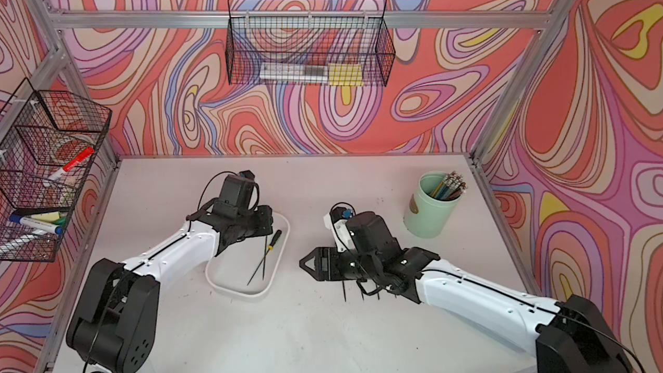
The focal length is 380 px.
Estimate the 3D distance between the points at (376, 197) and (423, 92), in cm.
32.8
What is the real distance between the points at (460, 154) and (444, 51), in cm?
38.9
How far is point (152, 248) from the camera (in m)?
0.558
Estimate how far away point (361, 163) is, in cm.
121.8
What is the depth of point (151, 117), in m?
1.156
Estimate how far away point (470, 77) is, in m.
1.061
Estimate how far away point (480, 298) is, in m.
0.520
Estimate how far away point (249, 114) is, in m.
1.154
